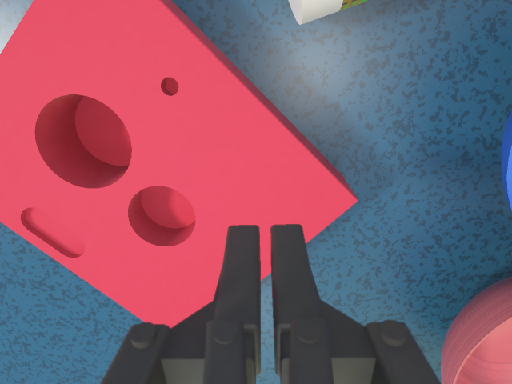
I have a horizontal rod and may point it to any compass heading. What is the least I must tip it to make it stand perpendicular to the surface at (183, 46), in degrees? 90
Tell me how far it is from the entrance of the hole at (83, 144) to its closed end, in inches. 1.3
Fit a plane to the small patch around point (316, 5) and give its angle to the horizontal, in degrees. 61
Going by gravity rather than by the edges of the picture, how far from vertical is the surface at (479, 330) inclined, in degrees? 2
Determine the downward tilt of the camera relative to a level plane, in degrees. 67
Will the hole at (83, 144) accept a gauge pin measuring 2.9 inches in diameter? no
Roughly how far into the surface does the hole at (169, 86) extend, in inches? 0.3
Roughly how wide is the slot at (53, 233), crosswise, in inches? 0.6
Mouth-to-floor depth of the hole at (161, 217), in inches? 0.7
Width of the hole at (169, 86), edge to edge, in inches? 0.3
